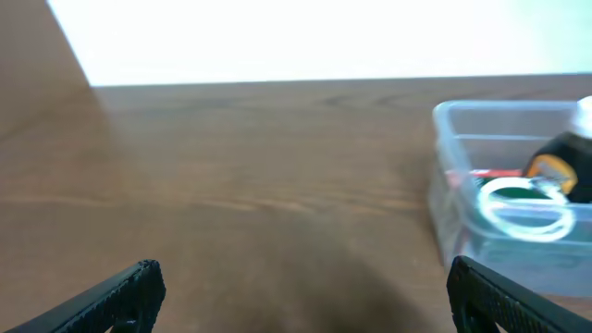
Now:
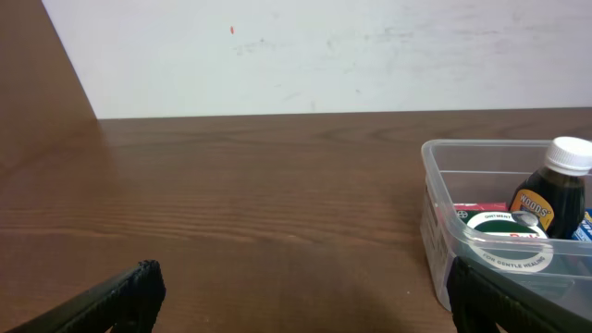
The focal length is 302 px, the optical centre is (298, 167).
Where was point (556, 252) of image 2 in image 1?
[577, 218]
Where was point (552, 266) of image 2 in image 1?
[572, 233]
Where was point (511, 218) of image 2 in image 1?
[529, 184]
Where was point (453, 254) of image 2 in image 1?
[465, 222]
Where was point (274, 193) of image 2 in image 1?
[275, 161]
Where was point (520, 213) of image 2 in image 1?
[538, 179]
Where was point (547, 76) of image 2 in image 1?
[568, 36]
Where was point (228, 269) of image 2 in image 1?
[228, 238]
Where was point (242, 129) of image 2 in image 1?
[242, 96]
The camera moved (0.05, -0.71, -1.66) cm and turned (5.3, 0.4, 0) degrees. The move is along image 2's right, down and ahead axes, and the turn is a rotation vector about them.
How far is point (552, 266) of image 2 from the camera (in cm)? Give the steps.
In image 1: (572, 233)
Lens distortion: small
Without the rotation = (572, 233) rotated by (-5.3, -0.4, 0) degrees = (575, 262)
Shift in x = 575 - 552 = 23 px
Pixels from centre = 575 - 298 = 277 px
Depth = (focal length * move right - pixels from centre * move ahead) / shift = (302 * 0.05 - 277 * (-1.66)) / 23 = (15.1 - (-459.82)) / 23 = 474.92 / 23 = 20.6 cm
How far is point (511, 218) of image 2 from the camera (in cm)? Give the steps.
In image 1: (529, 184)
Lens distortion: small
Without the rotation = (529, 184) rotated by (-5.3, -0.4, 0) degrees = (528, 212)
Shift in x = 528 - 511 = 17 px
Pixels from centre = 528 - 298 = 230 px
Depth = (focal length * move right - pixels from centre * move ahead) / shift = (302 * 0.05 - 230 * (-1.66)) / 17 = (15.1 - (-381.8)) / 17 = 396.9 / 17 = 23.3 cm
